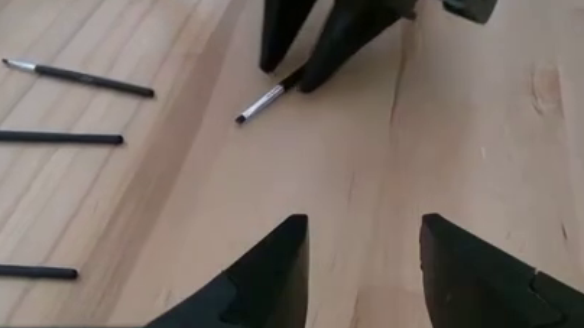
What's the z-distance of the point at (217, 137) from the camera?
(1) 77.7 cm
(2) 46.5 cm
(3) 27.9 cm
(3) 27.9 cm
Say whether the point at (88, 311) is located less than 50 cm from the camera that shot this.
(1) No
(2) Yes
(2) Yes
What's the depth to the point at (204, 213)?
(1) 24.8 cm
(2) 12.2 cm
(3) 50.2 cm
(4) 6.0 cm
(1) 24.8 cm
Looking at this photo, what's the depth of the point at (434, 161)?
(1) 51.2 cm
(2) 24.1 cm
(2) 24.1 cm
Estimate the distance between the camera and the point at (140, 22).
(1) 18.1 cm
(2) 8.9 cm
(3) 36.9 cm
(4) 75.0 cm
(3) 36.9 cm
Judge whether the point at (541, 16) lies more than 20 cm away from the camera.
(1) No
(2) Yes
(2) Yes
